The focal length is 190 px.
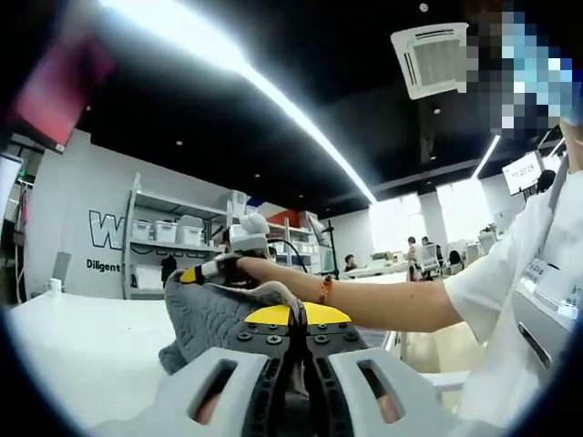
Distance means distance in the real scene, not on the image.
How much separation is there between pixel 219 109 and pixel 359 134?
2.151m

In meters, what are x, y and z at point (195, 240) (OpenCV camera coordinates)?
(-1.281, 0.292, 2.244)

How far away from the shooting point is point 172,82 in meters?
1.383

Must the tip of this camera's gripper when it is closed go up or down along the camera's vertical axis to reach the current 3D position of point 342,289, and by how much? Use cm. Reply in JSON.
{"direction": "down", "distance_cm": 4.7}

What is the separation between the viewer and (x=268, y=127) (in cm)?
249.0

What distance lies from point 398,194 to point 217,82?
5.585 m

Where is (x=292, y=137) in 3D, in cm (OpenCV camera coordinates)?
(-2.8, -122.8, 277.4)

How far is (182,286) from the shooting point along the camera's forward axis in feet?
0.924

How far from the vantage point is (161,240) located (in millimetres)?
1858

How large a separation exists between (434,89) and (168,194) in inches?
152.70

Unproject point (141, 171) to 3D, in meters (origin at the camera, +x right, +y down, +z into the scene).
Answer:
(-2.370, -0.721, 2.224)

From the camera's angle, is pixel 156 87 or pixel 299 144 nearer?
pixel 156 87

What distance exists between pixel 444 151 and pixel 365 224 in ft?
11.102

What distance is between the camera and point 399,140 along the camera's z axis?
9.619 ft

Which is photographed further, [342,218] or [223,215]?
[342,218]

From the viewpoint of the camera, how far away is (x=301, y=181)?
4.097 metres

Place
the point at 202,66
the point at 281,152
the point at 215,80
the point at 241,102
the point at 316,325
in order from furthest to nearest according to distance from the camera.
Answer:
the point at 281,152 → the point at 241,102 → the point at 215,80 → the point at 202,66 → the point at 316,325

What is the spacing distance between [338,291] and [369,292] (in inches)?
1.69

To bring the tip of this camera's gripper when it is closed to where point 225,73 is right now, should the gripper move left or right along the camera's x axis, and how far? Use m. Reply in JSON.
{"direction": "left", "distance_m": 0.728}

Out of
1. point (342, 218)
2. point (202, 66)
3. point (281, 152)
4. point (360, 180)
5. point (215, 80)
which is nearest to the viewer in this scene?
point (202, 66)

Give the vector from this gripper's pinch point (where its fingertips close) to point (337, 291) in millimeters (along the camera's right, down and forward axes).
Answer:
(61, 50, 122)

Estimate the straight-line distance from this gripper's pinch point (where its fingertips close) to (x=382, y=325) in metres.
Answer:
0.177

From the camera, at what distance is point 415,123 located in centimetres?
245.1

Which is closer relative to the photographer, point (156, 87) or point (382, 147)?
point (156, 87)

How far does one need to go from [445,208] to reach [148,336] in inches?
258.40

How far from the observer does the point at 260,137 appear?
265.6cm

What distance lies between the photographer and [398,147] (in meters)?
3.126
